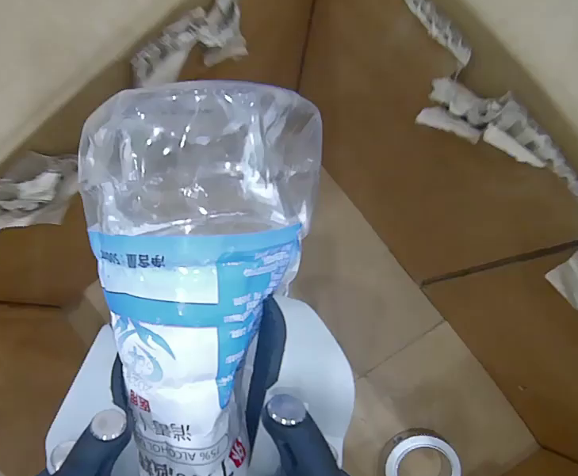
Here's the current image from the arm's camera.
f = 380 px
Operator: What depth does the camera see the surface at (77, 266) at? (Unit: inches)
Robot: Somewhere near 9.5 in.
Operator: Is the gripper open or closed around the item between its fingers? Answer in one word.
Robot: Closed
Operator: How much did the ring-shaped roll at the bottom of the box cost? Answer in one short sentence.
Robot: The photo doesn't show its price, so I can't tell.
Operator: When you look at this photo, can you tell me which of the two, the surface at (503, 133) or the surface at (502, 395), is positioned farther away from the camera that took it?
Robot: The surface at (502, 395).
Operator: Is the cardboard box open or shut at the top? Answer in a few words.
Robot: Open at the top
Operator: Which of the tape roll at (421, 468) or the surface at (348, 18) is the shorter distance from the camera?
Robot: The nearer one is the surface at (348, 18).
